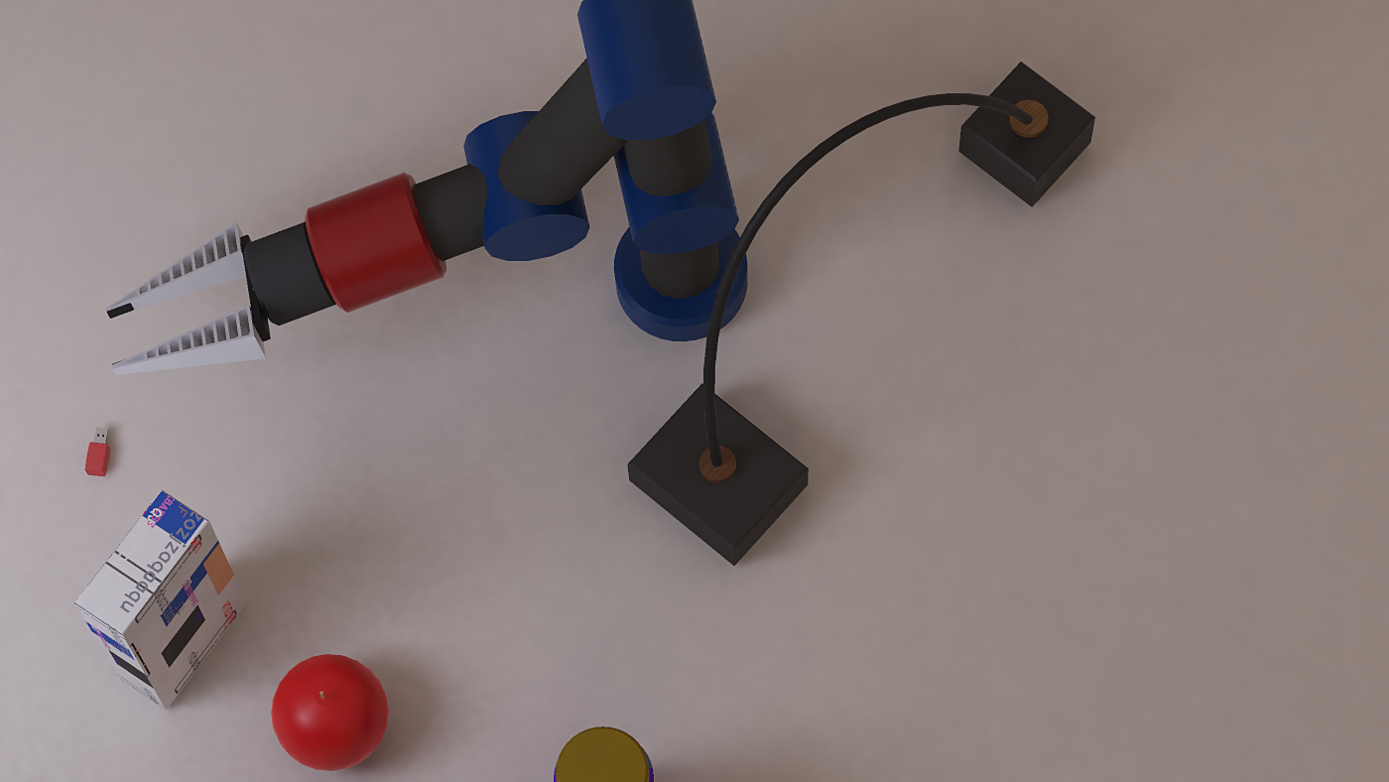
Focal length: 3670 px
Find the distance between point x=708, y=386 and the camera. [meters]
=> 2.37
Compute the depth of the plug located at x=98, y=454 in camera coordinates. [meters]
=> 2.51
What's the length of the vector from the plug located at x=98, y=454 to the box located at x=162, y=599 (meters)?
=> 0.22
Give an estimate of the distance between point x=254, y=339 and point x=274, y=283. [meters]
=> 0.04
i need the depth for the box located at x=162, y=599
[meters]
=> 2.32
